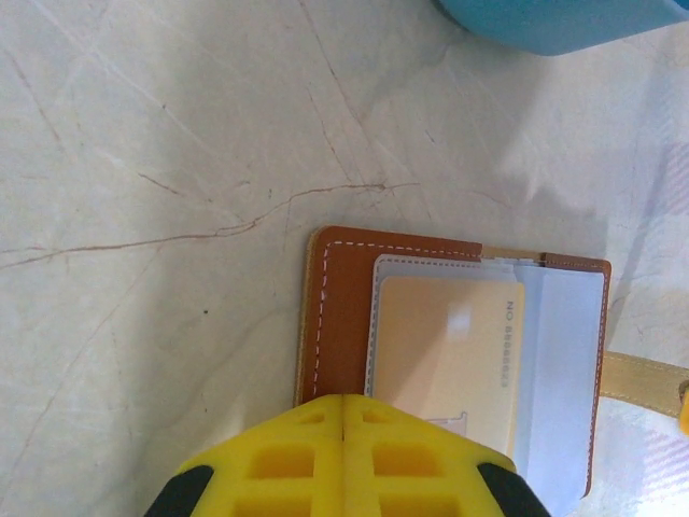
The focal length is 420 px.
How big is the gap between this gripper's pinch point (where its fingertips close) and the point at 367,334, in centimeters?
1.9

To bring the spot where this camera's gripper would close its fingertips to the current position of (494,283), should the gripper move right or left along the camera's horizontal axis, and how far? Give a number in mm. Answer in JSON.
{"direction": "right", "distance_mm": 44}

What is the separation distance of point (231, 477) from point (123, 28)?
2.78 inches

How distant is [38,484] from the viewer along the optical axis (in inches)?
2.46

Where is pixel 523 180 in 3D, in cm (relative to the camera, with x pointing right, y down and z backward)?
(6.5, -2.8, -14.7)

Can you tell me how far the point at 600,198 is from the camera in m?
0.193

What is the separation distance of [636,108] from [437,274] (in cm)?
18.9

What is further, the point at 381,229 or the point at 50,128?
the point at 381,229

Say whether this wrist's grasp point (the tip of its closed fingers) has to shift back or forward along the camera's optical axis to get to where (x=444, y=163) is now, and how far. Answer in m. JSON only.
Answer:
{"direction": "forward", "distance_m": 0.026}

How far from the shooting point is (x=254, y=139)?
0.267 feet

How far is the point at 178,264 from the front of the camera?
0.074 meters

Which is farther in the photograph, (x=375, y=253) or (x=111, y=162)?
(x=375, y=253)

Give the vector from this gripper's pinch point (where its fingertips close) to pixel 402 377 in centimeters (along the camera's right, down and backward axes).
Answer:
(1.5, -0.7, -0.9)

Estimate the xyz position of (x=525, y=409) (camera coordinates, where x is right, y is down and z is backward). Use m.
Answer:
(0.061, 0.049, -0.137)

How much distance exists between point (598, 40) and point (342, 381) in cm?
11.5

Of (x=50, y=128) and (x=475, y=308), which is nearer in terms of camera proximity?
(x=50, y=128)

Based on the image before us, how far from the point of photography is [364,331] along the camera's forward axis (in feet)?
0.313

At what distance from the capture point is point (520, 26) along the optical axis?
0.349ft

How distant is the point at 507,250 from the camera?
0.143m

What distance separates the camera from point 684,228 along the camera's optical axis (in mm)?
294

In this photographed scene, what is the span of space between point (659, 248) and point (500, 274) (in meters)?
0.202

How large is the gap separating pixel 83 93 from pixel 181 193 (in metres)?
0.020

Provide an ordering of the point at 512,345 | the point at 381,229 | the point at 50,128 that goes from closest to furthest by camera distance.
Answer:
1. the point at 50,128
2. the point at 381,229
3. the point at 512,345

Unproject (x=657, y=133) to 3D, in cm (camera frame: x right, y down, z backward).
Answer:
(18.4, -7.3, -24.1)

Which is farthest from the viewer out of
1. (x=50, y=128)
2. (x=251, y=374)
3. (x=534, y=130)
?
(x=534, y=130)

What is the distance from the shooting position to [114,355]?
6.8 centimetres
